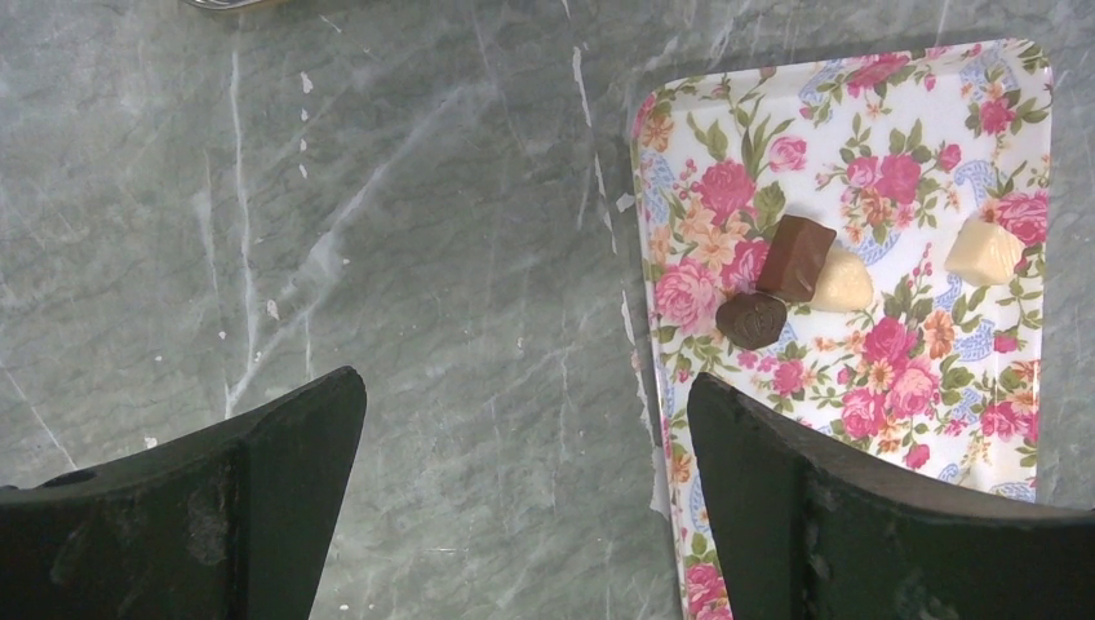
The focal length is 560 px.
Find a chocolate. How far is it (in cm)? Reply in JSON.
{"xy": [796, 252], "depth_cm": 24.0}
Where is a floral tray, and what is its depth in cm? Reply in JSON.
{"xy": [887, 145], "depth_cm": 25.7}
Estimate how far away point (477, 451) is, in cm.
23.8
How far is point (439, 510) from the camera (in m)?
0.238
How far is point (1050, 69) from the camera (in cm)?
25.6
